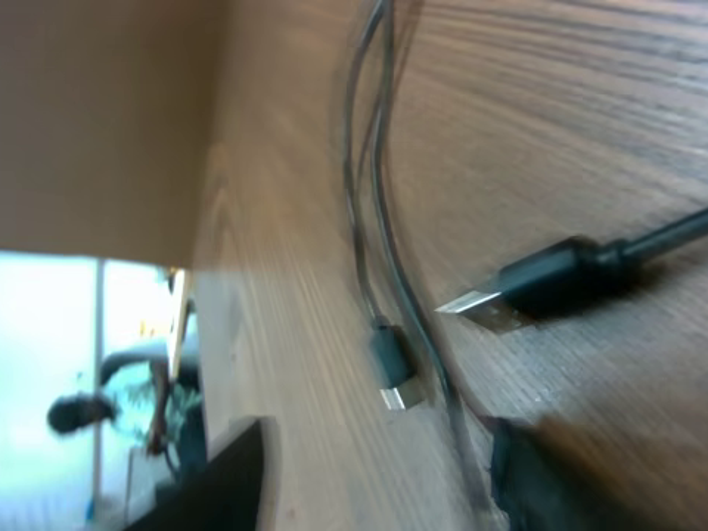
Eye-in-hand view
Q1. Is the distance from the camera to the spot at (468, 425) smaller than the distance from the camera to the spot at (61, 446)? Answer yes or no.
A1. Yes

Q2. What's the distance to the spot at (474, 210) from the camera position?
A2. Looks like 11.3 centimeters.

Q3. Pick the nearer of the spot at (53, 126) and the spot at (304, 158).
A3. That would be the spot at (304, 158).

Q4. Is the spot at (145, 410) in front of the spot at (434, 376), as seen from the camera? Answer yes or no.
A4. No

